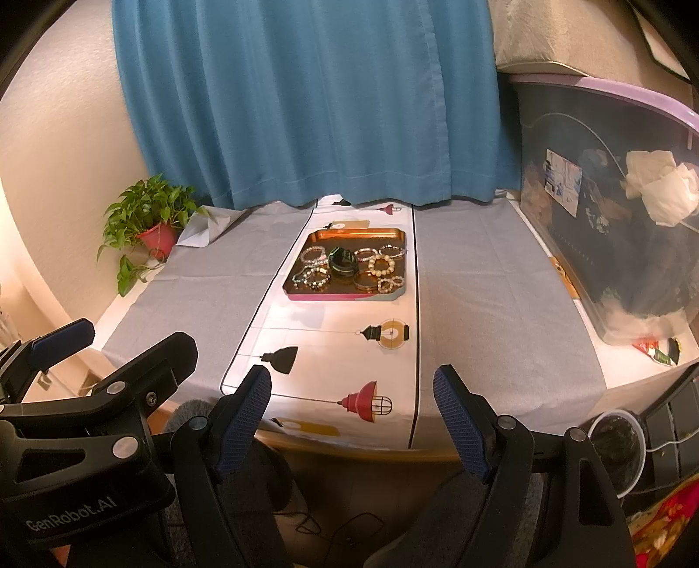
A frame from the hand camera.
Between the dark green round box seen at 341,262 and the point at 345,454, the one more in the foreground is the dark green round box seen at 341,262.
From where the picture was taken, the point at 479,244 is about 0.59 meters away.
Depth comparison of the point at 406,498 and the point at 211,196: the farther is the point at 211,196.
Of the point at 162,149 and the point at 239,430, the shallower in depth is the point at 239,430.
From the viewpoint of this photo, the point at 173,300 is 0.62 meters away.
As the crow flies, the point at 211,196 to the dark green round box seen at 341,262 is 0.62 meters.
